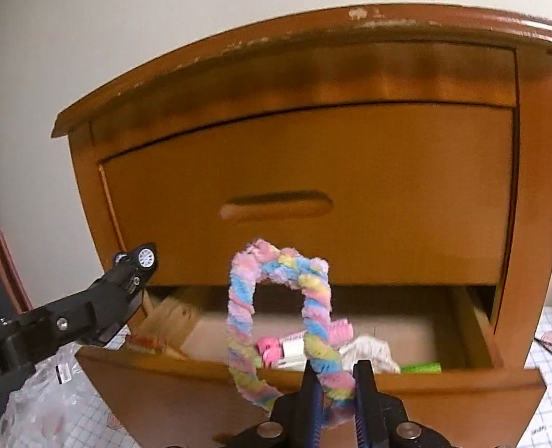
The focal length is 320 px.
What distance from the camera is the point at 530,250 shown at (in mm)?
195

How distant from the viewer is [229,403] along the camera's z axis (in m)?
0.192

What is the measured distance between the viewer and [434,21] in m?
0.152

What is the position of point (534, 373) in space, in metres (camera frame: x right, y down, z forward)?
(0.151, 0.083, 0.128)

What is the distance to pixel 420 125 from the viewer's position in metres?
0.204

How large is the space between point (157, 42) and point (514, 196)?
732 millimetres

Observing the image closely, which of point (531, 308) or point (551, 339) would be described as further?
point (551, 339)

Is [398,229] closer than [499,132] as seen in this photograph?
No

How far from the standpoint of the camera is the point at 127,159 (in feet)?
0.957

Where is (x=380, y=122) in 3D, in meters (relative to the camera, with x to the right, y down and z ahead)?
(0.071, -0.075, 0.213)

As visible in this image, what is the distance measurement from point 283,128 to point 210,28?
0.496 m

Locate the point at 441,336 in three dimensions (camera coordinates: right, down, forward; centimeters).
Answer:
(18.4, 12.3, 30.6)

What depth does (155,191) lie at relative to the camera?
29.5 centimetres

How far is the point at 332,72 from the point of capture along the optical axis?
209mm

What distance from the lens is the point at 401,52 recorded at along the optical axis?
18.8 cm

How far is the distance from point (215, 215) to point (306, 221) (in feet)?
0.271

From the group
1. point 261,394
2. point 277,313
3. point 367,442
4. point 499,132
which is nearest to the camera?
point 367,442

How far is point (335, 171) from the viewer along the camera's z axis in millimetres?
236

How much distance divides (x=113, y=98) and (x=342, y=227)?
0.227 meters

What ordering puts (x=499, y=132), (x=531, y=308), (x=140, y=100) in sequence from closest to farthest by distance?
(x=499, y=132)
(x=531, y=308)
(x=140, y=100)

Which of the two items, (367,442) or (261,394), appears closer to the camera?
(367,442)

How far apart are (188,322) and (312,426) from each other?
360 mm

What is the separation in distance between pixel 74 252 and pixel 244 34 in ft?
3.506
